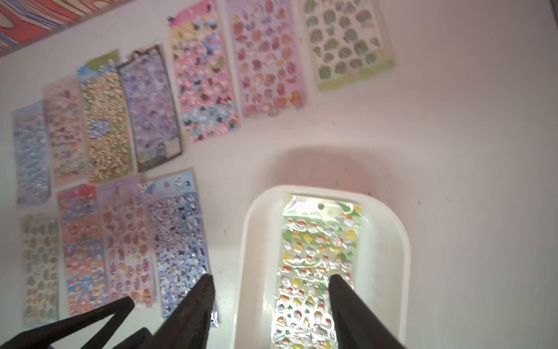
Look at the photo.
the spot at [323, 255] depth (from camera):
26.5 centimetres
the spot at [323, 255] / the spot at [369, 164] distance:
13.1 centimetres
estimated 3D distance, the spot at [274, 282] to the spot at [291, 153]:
17.4 centimetres
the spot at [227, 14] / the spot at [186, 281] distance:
41.5 centimetres
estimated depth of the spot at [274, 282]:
27.7 centimetres
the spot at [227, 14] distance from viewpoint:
33.2 centimetres
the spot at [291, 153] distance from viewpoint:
28.8 centimetres
